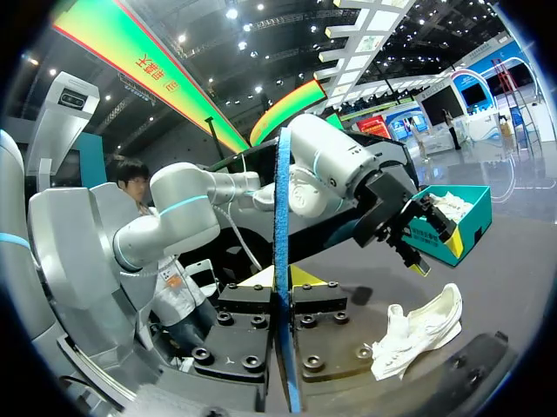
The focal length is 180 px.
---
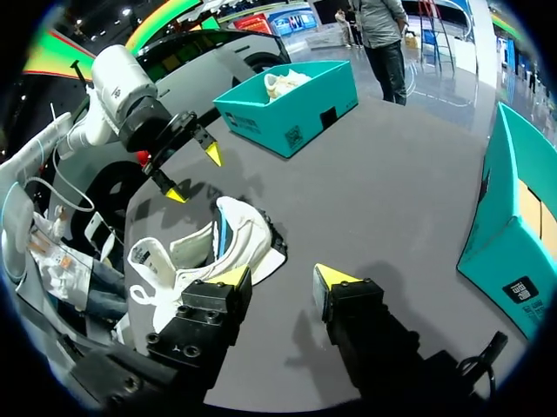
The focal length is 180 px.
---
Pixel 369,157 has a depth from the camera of 1 foot.
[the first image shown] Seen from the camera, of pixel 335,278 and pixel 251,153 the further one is pixel 251,153.
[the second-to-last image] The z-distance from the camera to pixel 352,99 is 23 feet.
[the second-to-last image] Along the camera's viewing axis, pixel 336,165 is 1 foot out.
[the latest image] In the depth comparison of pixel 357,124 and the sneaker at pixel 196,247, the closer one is the sneaker at pixel 196,247.
